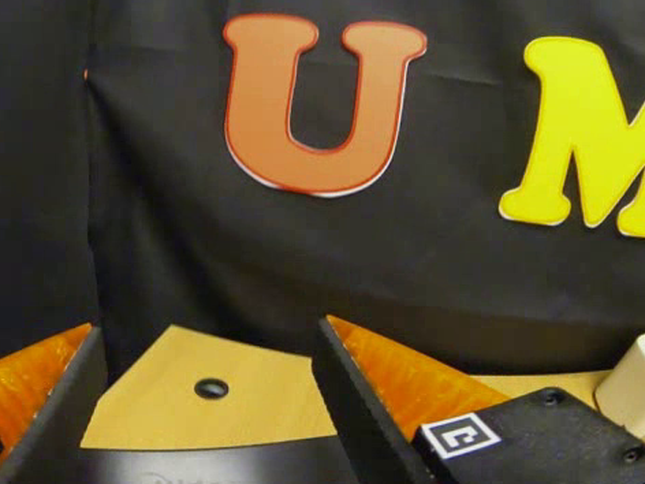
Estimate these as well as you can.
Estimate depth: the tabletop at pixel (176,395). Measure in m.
0.627 m or so.
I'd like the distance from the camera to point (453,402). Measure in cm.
Its depth is about 10.4 cm.
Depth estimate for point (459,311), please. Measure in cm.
65.2 cm.
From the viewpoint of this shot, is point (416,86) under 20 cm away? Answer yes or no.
No.
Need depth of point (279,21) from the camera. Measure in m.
Looks like 0.560 m.
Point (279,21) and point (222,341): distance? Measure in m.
Looks like 0.630 m.
